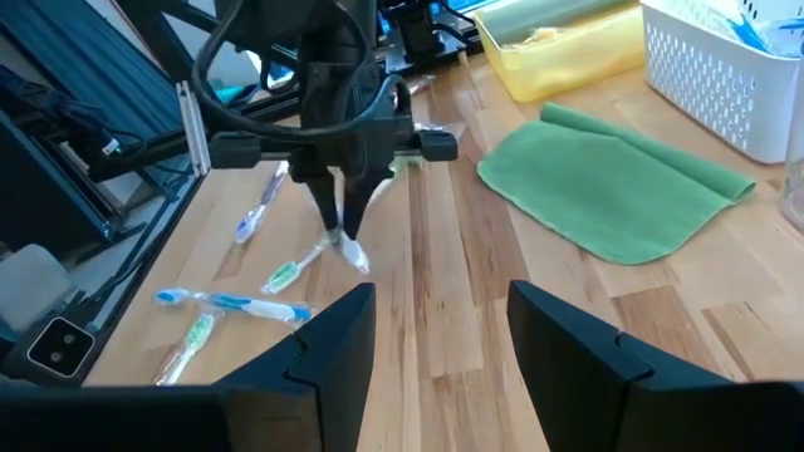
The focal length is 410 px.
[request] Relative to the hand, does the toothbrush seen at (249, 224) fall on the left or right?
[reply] left
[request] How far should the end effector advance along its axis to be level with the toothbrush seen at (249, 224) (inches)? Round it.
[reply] 13
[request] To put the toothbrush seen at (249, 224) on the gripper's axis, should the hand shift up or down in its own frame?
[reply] down
